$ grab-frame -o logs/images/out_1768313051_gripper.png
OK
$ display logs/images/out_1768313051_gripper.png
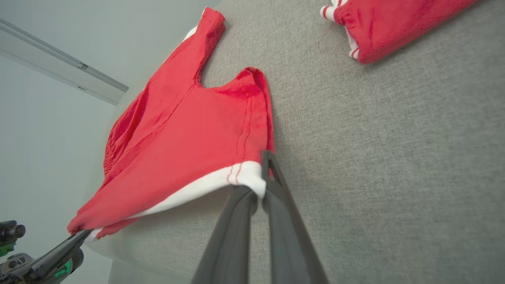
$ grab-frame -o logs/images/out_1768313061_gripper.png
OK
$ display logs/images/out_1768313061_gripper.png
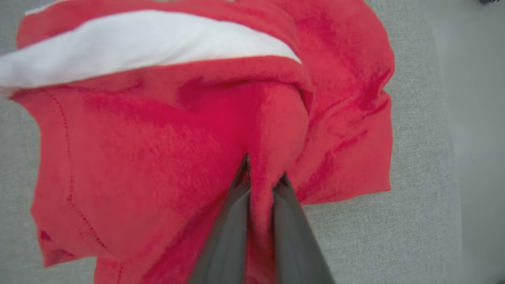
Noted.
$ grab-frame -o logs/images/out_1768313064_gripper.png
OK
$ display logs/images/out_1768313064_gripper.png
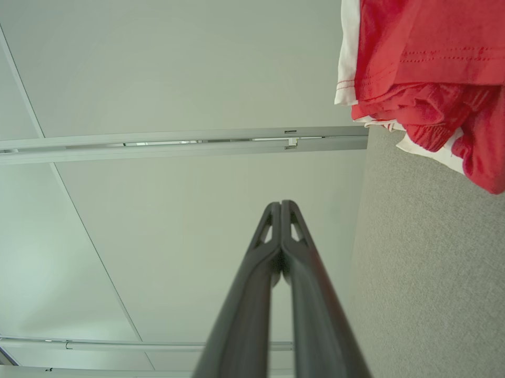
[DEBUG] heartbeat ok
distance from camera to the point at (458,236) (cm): 17
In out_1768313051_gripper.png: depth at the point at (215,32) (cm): 27
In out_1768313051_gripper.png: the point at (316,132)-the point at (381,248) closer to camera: point at (381,248)
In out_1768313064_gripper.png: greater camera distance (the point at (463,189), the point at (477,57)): point at (463,189)
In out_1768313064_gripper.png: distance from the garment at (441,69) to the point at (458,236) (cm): 12
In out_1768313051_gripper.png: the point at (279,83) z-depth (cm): 17
